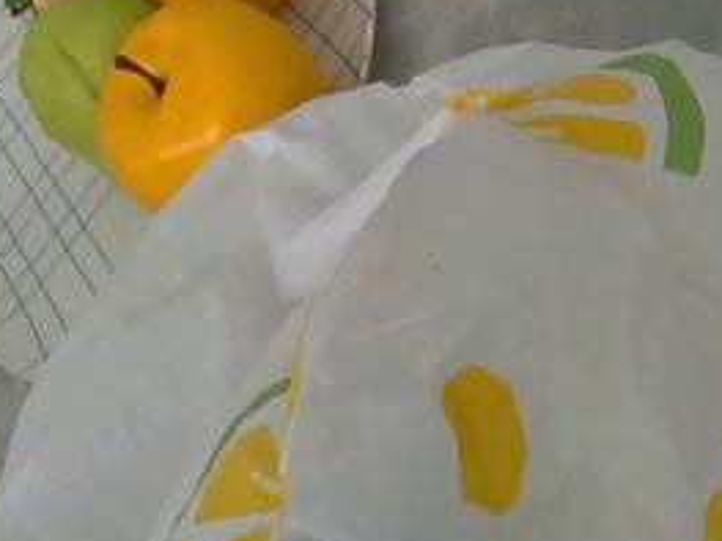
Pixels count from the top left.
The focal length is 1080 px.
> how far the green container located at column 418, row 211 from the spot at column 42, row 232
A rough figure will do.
Not in the image.
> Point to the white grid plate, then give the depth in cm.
column 6, row 245, 49 centimeters
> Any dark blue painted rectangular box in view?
Nope.
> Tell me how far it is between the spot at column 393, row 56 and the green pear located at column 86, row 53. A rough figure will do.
Approximately 11 centimeters.
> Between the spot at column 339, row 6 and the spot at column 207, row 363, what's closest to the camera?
The spot at column 207, row 363.
